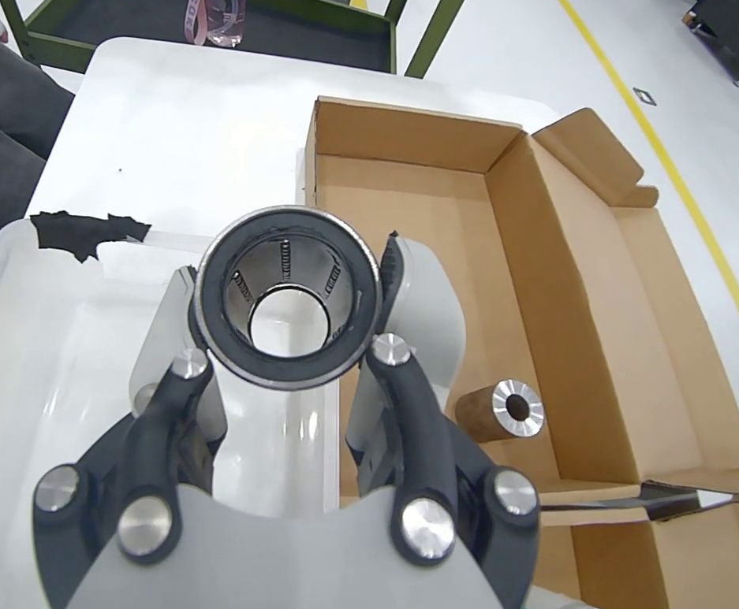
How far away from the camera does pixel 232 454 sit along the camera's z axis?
262 millimetres

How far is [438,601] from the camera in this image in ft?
0.184

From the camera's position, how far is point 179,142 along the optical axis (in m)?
0.341

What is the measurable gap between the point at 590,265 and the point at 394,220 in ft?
0.573

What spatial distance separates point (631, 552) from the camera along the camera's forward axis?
0.895 ft

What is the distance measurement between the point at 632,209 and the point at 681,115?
223.1 cm

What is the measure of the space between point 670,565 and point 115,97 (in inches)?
23.69

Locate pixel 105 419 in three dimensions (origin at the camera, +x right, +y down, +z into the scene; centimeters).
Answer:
(-18.4, 8.2, 24.2)

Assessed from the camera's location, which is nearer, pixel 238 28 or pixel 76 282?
pixel 76 282

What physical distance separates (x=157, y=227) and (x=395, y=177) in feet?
0.794

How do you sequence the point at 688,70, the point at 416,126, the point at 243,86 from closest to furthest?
1. the point at 416,126
2. the point at 243,86
3. the point at 688,70

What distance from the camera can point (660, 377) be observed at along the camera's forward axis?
1.331ft

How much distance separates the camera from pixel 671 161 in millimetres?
1816

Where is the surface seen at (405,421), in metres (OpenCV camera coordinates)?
(0.007, 0.023, 0.079)

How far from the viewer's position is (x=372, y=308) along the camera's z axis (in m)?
0.107

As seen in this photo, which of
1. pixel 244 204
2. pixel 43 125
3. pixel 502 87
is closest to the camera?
pixel 244 204

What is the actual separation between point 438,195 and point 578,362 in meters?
0.200

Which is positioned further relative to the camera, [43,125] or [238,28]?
[238,28]

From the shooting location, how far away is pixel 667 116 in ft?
6.576

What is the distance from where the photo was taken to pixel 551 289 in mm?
349

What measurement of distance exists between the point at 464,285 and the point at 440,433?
30.5cm

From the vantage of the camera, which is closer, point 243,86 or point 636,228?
point 243,86

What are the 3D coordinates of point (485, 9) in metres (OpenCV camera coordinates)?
(0.615, -1.531, 1.890)
